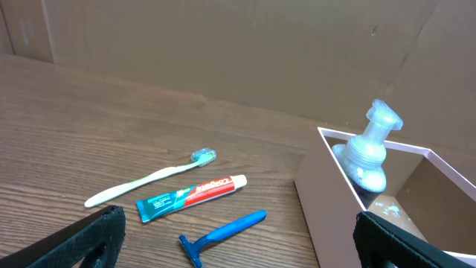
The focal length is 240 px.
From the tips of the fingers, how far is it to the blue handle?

Approximately 21.0 cm

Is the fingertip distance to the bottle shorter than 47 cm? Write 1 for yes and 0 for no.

1

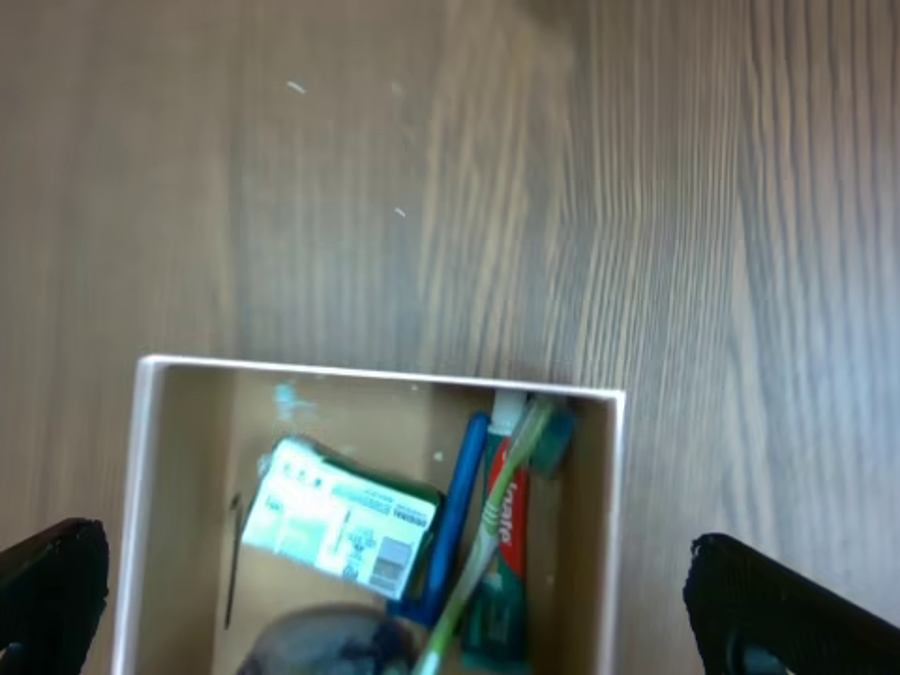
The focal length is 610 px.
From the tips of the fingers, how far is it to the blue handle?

Approximately 23.9 cm

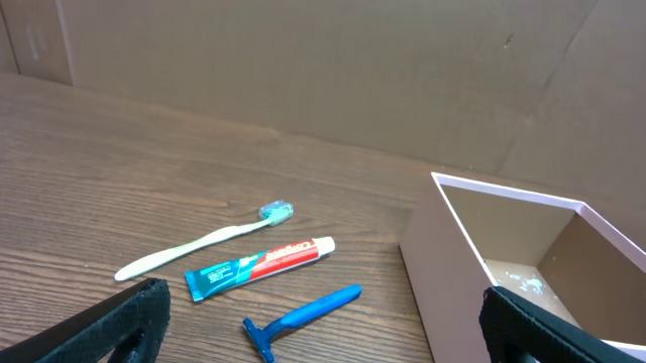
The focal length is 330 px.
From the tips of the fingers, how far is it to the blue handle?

Approximately 21.0 cm

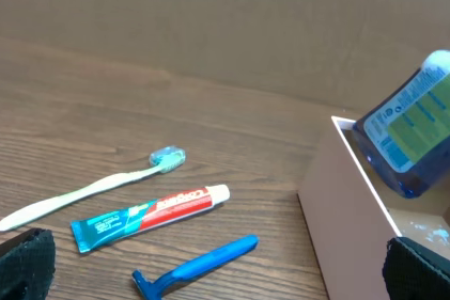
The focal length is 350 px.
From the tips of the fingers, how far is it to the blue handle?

Approximately 20.8 cm

